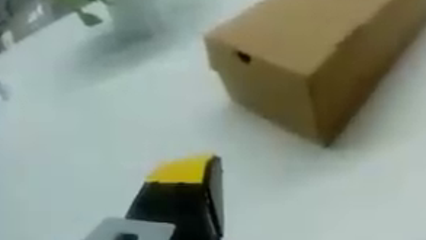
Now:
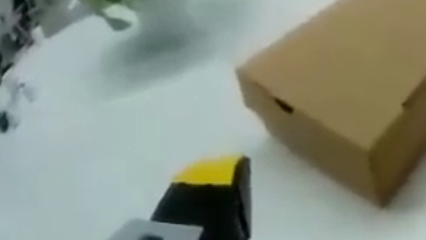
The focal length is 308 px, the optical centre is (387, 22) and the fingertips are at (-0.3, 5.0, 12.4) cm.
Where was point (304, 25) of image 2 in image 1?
[260, 2]
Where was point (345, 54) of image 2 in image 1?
[293, 17]
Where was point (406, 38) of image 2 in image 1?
[343, 4]
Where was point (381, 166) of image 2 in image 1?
[319, 95]
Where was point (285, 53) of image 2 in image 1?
[245, 20]
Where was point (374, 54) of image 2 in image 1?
[316, 16]
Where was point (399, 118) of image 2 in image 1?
[333, 54]
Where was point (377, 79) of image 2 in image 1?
[317, 31]
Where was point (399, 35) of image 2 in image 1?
[337, 3]
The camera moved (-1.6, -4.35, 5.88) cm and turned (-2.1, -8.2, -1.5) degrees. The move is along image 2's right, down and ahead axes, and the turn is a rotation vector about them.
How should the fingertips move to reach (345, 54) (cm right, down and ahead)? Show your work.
Match in image 1: (293, 17)
Lens distortion: small
With the camera's turn undone = (293, 17) rotated by (2.1, 8.2, 1.5) degrees = (340, 4)
Parallax in y = 4 - 54 = -50 px
Pixels from centre = 4 - 22 = -18 px
Depth = (focal length * move down - pixels from centre * move ahead) / parallax = (308 * (-4.35) - (-18) * 5.88) / (-50) = (-1339.8 - (-105.84)) / (-50) = -1233.96 / (-50) = 24.7 cm
Right of the camera = (x - centre x) * depth / focal length = (345 - 387) * 24.7 / 308 = -3.4 cm
Down from the camera = (y - centre y) * depth / focal length = (54 - 22) * 24.7 / 308 = 2.6 cm
From the fingertips = (right, down, depth) - fingertips = (-3.4, 2.6, 24.7) - (-0.3, 5.0, 12.4) = (-3.1, -2.4, 12.3) cm
Between the fingers? no
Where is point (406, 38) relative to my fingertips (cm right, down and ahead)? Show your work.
Match in image 1: (343, 4)
Lens distortion: small
With the camera's turn undone = (343, 4) rotated by (2.1, 8.2, 1.5) degrees = (388, -8)
Parallax in y = -8 - 38 = -46 px
Pixels from centre = -8 - 22 = -30 px
Depth = (focal length * move down - pixels from centre * move ahead) / parallax = (308 * (-4.35) - (-30) * 5.88) / (-46) = (-1339.8 - (-176.4)) / (-46) = -1163.4 / (-46) = 25.3 cm
Right of the camera = (x - centre x) * depth / focal length = (406 - 387) * 25.3 / 308 = 1.6 cm
Down from the camera = (y - centre y) * depth / focal length = (38 - 22) * 25.3 / 308 = 1.3 cm
From the fingertips = (right, down, depth) - fingertips = (1.6, 1.3, 25.3) - (-0.3, 5.0, 12.4) = (1.9, -3.7, 12.9) cm
Between the fingers? no
